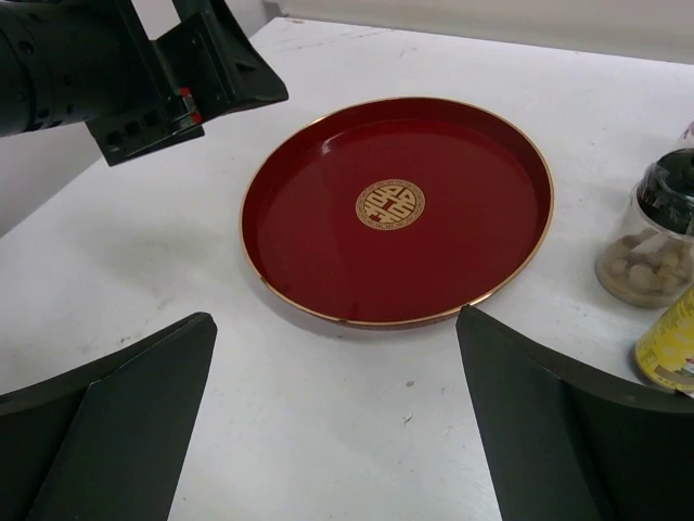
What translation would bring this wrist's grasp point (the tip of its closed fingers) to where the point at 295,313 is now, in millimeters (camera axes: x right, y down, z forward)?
(-43, 24, 233)

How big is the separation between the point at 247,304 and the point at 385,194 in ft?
0.582

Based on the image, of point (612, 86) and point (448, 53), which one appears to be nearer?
point (612, 86)

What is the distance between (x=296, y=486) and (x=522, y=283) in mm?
238

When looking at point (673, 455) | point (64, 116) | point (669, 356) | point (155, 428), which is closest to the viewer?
point (673, 455)

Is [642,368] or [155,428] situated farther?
[642,368]

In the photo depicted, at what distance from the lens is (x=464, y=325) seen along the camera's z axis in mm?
141

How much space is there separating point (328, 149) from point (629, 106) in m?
0.336

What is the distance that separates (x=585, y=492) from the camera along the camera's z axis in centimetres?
6.9

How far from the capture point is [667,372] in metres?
0.270

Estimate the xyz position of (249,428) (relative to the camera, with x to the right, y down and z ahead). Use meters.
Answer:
(-0.076, 0.126, 0.328)

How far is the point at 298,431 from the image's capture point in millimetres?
320

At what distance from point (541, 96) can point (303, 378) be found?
0.421 m

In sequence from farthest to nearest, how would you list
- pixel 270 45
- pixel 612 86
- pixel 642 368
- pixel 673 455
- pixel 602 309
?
1. pixel 270 45
2. pixel 612 86
3. pixel 602 309
4. pixel 642 368
5. pixel 673 455

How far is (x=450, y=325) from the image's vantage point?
34.8 centimetres

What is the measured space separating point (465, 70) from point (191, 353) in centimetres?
55.2

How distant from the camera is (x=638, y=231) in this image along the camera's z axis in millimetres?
286

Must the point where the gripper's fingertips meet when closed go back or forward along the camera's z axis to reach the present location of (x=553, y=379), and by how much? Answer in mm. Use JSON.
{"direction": "back", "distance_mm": 66}

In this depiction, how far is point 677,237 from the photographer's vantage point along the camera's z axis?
0.867 feet

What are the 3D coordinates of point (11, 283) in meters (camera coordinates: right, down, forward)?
(-0.381, 0.022, 0.475)

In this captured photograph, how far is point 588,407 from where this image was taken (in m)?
0.068

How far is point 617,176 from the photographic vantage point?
0.406 m

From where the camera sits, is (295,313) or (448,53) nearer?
(295,313)

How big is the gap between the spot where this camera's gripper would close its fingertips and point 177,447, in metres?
0.062

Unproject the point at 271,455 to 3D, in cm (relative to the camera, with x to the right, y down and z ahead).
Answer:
(-5.7, 14.1, 31.3)

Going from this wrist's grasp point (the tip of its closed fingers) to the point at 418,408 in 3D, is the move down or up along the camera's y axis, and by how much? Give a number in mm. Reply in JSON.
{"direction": "down", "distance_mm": 87}

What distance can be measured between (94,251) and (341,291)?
30.1cm
